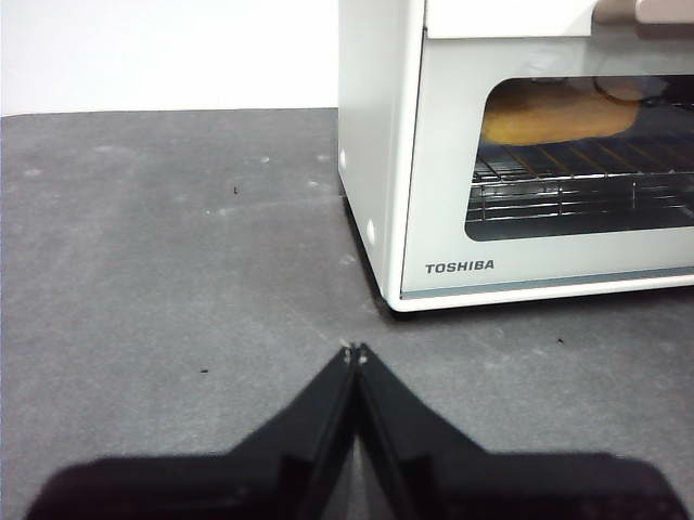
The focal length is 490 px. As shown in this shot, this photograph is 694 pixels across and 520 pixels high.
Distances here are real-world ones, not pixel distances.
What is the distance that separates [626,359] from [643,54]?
170 mm

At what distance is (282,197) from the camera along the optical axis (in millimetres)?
466

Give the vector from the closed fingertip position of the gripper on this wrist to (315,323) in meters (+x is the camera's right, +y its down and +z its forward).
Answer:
(-0.027, 0.010, 0.192)

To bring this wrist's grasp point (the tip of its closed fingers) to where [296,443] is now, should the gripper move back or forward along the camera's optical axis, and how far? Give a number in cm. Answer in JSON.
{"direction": "back", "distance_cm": 4.2}

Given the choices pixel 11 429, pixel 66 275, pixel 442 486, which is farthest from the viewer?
pixel 66 275

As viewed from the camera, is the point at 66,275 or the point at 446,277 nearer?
the point at 446,277

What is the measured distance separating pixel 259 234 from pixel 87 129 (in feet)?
1.159

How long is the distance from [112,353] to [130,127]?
42.5 centimetres

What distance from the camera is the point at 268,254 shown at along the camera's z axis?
382 millimetres

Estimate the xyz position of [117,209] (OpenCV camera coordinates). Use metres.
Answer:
(-0.209, -0.045, 0.437)

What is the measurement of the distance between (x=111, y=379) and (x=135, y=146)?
1.227 feet

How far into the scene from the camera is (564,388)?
274 millimetres

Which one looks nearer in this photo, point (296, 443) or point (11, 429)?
point (296, 443)

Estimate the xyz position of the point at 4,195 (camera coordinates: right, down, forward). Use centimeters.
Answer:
(-32.3, -6.0, 45.6)

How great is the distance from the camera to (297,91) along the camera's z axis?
70.0cm

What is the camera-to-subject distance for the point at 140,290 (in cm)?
33.8

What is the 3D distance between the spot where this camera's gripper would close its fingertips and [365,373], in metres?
0.015

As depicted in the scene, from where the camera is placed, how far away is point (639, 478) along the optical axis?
0.173 ft

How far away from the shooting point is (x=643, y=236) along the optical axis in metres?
0.287

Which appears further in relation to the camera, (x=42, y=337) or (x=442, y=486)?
(x=42, y=337)

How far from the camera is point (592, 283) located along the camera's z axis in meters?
0.299

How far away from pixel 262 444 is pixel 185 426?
0.616 feet

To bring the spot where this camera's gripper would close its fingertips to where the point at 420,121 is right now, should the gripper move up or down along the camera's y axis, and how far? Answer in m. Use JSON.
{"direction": "up", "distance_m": 0.093}

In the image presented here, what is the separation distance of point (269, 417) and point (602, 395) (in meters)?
0.179

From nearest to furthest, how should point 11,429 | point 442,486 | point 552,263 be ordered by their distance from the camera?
point 442,486
point 11,429
point 552,263

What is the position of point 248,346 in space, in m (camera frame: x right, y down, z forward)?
(-0.064, 0.051, 0.296)

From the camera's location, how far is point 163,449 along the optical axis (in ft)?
0.774
